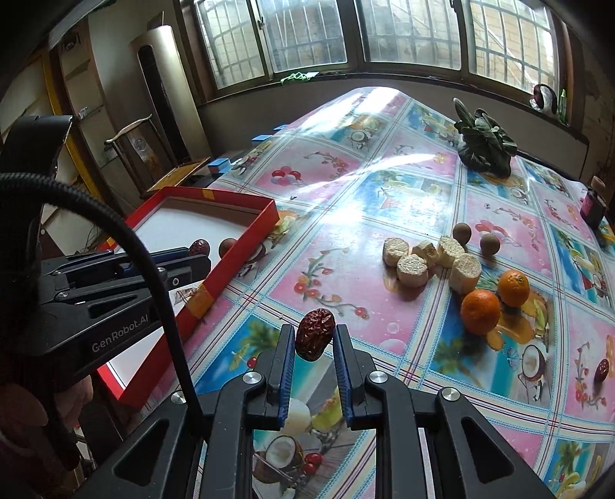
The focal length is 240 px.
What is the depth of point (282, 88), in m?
1.159
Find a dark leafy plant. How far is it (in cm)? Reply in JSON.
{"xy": [485, 147], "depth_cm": 29.1}
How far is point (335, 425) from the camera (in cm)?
13.2
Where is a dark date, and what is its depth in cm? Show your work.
Location: (314, 333)
Opposite edges: (299, 323), (328, 342)
Apparent size = sqrt((328 - 299)**2 + (342 - 323)**2) = 35 px
True size ~ 1.8 cm
Distance from the camera = focal length * true size / apparent size = 240 * 1.8 / 35 = 12.3 cm
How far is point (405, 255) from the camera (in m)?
0.195
